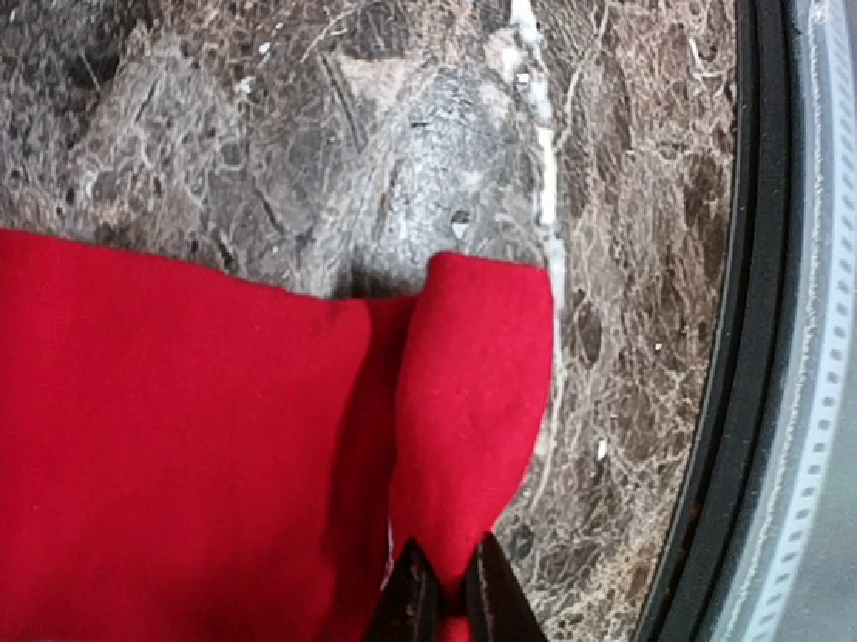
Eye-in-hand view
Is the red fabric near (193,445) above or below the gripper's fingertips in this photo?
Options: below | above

above

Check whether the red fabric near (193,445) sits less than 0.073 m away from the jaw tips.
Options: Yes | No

Yes

